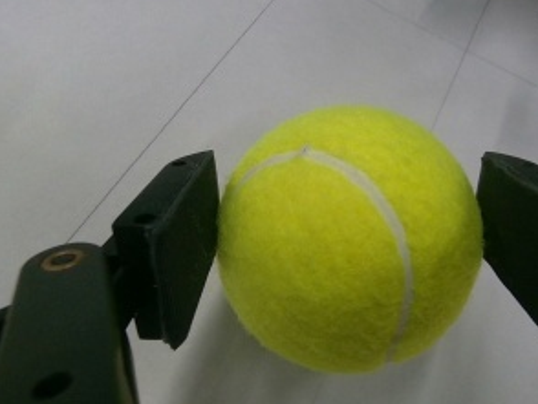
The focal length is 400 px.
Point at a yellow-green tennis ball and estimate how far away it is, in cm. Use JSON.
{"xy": [350, 216], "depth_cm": 8.2}
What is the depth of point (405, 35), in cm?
19.2
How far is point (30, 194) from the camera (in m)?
0.127
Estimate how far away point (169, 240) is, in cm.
7.6
